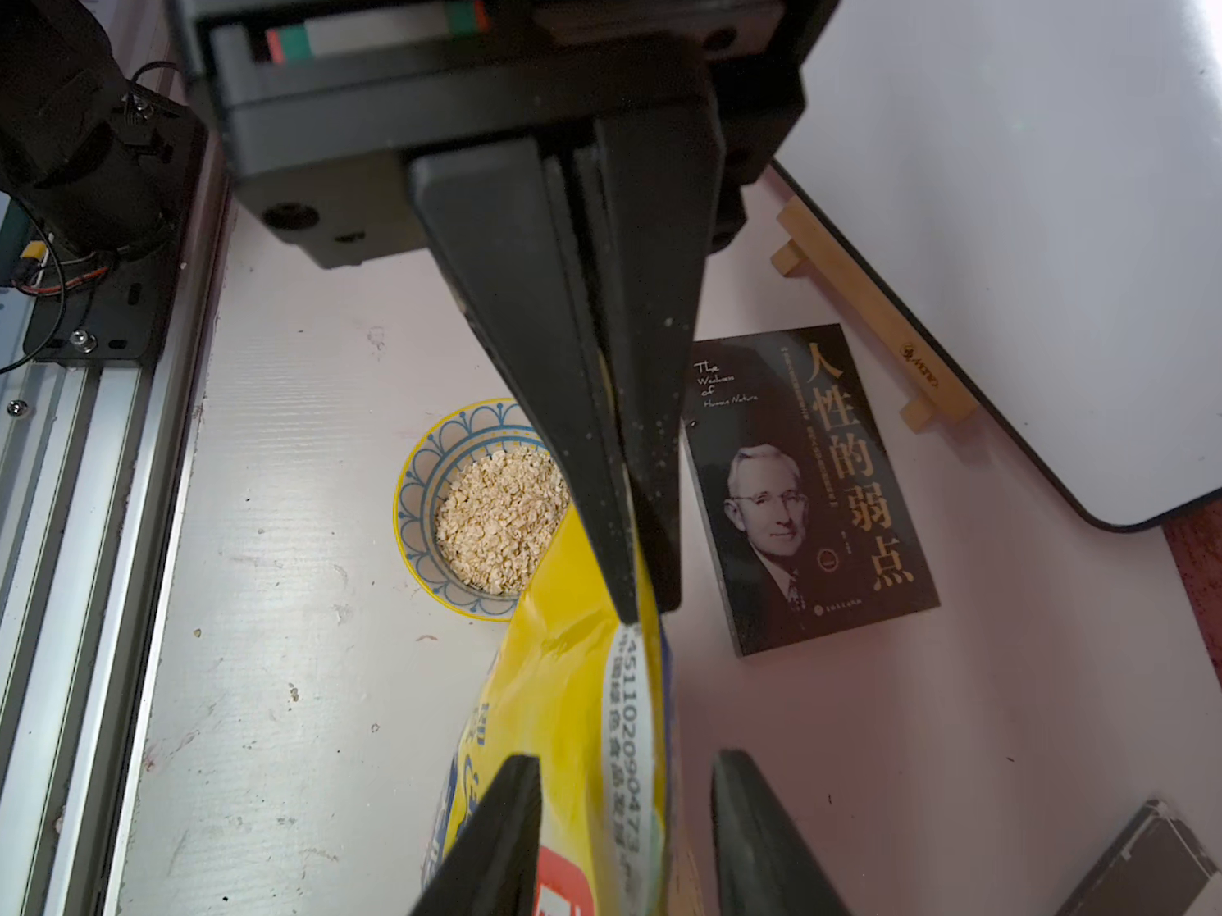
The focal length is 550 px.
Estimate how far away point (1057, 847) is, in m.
0.35
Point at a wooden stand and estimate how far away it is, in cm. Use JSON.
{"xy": [812, 247], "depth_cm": 40.8}
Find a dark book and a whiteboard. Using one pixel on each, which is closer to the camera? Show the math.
Dark book: at (823, 568), depth ≈ 37.0 cm
Whiteboard: at (1118, 179), depth ≈ 30.9 cm
Depths: 30.9 < 37.0
Answer: whiteboard
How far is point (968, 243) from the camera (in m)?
0.36
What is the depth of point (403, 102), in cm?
7.7
